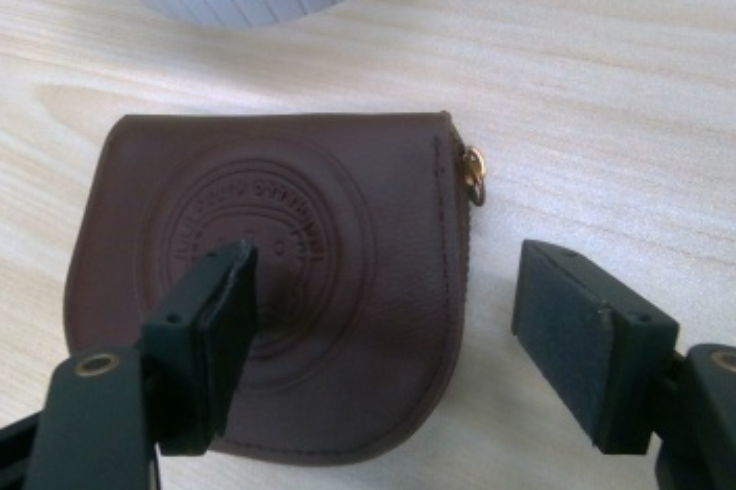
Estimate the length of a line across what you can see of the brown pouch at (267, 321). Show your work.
Real size ≈ 8.6 cm
Opposite edges: (267, 117), (267, 459)
Size in the image = 459 - 117 = 342 px
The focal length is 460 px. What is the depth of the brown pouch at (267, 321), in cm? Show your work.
Distance = focal length × real size / size in the image = 460 × 8.6 / 342 = 11.6 cm
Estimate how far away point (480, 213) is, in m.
0.12
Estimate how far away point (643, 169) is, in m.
0.12
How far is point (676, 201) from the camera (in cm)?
11.2
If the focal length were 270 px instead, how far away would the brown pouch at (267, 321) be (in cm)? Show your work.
Distance = focal length × real size / size in the image = 270 × 8.6 / 342 = 6.8 cm
